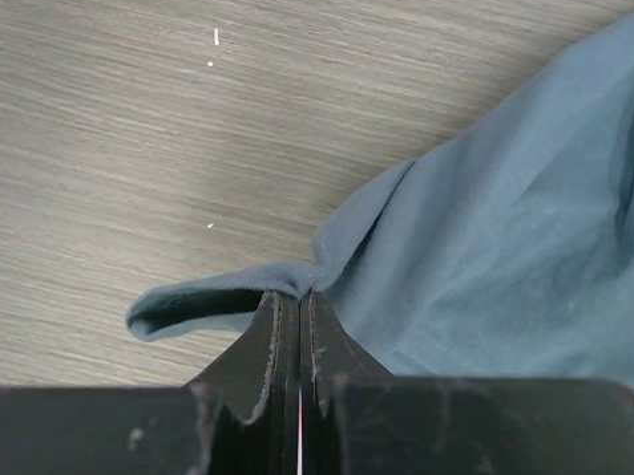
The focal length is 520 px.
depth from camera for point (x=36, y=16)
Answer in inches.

12.7 inches

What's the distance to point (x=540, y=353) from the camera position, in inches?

12.4 inches

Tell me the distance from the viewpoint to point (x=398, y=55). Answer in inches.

13.0 inches

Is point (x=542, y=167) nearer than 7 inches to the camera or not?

No

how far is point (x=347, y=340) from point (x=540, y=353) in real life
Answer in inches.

9.9 inches

